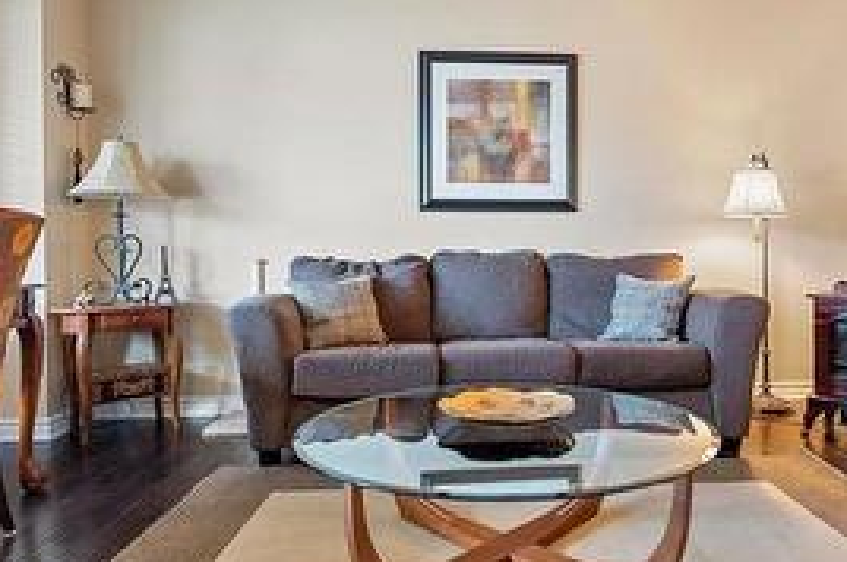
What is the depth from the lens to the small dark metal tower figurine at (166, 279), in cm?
414.5
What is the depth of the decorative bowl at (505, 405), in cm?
214.3
